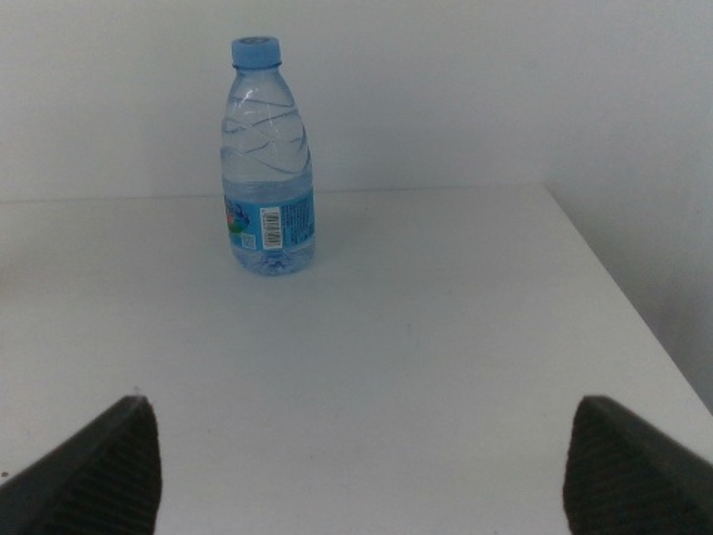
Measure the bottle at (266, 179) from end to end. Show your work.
Actual size ≈ 16.6 cm
Edge pixels: (257, 38), (273, 274)
Size in pixels = sqrt((273 - 257)^2 + (274 - 38)^2) = 237 px
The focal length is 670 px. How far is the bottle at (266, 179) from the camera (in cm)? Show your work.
Depth = focal length * actual size / size in pixels = 670 * 16.6 / 237 = 46.9 cm
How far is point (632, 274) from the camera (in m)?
0.696
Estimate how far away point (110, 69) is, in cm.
57.9
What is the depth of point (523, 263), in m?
0.513
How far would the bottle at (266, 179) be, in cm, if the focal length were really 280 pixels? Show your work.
Depth = focal length * actual size / size in pixels = 280 * 16.6 / 237 = 19.6 cm
